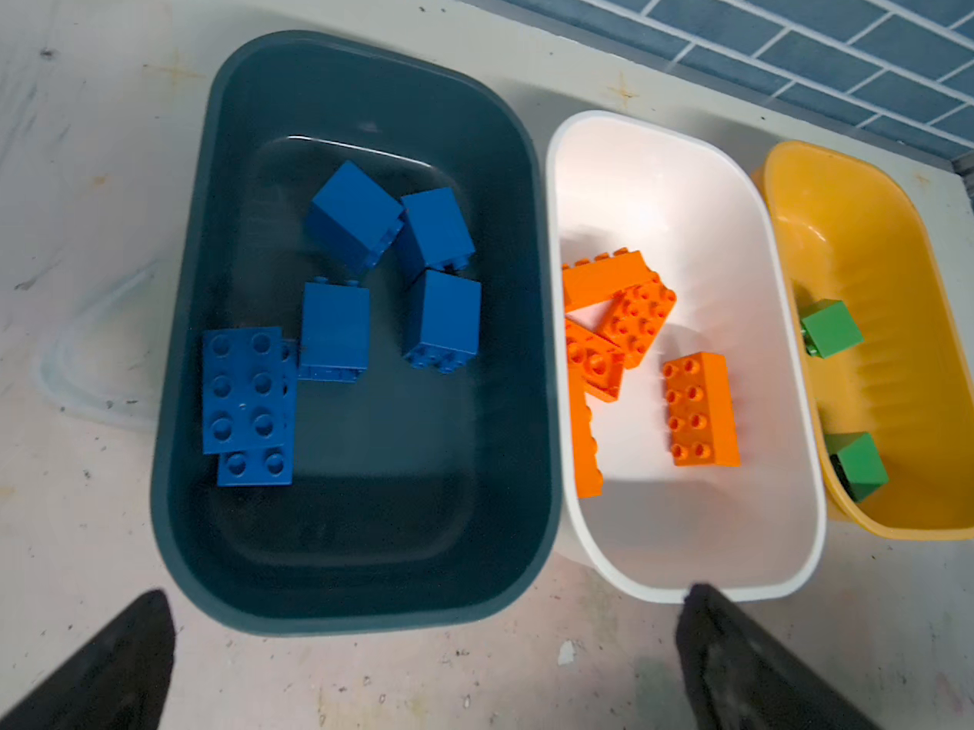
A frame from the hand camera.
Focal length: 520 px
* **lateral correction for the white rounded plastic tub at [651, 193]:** right
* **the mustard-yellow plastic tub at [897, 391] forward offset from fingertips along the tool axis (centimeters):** 24
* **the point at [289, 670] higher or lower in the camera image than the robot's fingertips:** lower
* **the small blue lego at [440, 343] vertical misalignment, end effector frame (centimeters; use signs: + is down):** +5
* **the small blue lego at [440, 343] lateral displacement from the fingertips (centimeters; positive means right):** +1
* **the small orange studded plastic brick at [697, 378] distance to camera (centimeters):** 32
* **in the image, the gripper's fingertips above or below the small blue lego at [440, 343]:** below
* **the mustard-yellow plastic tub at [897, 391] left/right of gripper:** right
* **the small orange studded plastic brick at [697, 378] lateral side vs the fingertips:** right
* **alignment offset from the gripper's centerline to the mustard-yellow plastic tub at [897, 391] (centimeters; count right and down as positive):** [+34, +13]
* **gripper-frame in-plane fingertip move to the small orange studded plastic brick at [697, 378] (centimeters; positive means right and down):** [+17, +9]
